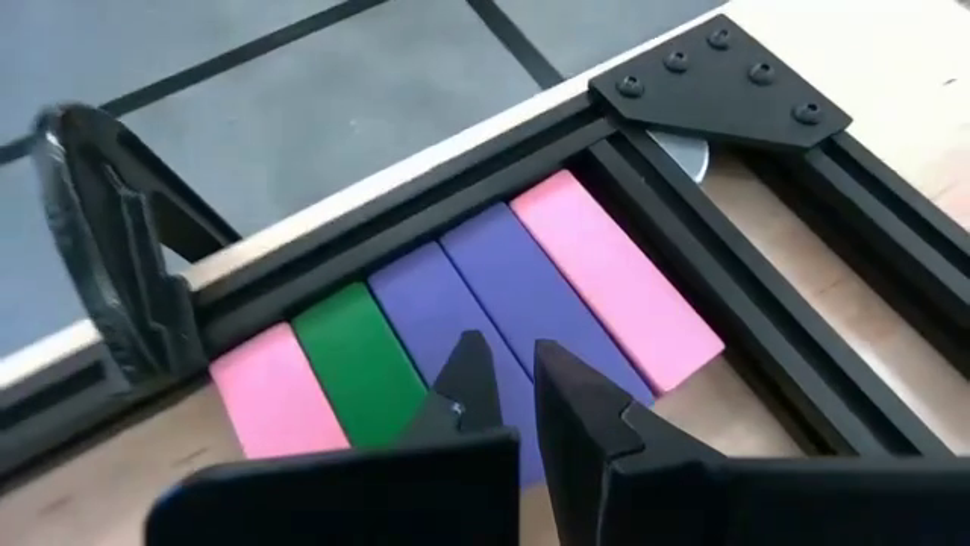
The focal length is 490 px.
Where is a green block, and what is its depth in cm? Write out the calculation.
Position in the image: (369, 378)
Endpoints: (324, 387), (402, 347)
Span in the image = √((402 - 324)² + (387 - 347)²) = 88 px
Real span ≈ 2.4 cm
Depth = focal length × real span / span in the image = 490 × 2.4 / 88 = 13.4 cm
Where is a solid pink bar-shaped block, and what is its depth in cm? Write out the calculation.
Position in the image: (672, 343)
Endpoints: (543, 182), (692, 372)
Span in the image = √((692 - 543)² + (372 - 182)²) = 241 px
Real span ≈ 7.3 cm
Depth = focal length × real span / span in the image = 490 × 7.3 / 241 = 14.8 cm
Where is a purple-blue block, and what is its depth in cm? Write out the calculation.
Position in the image: (531, 302)
Endpoints: (511, 347), (577, 296)
Span in the image = √((577 - 511)² + (347 - 296)²) = 83 px
Real span ≈ 2.5 cm
Depth = focal length × real span / span in the image = 490 × 2.5 / 83 = 14.8 cm
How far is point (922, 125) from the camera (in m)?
0.173
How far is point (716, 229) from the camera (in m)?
0.147
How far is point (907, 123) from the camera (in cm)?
17.2
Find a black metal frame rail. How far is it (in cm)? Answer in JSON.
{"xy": [834, 402], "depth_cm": 12.5}
